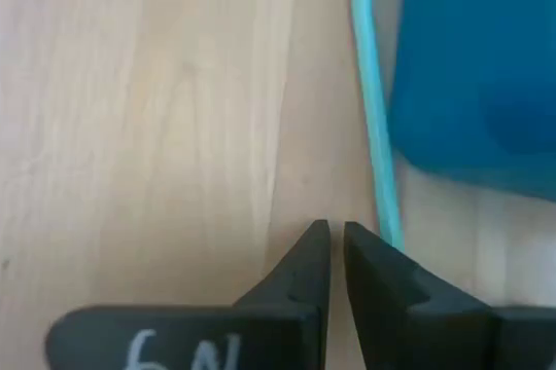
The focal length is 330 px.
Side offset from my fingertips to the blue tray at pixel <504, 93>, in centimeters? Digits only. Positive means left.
-3.6

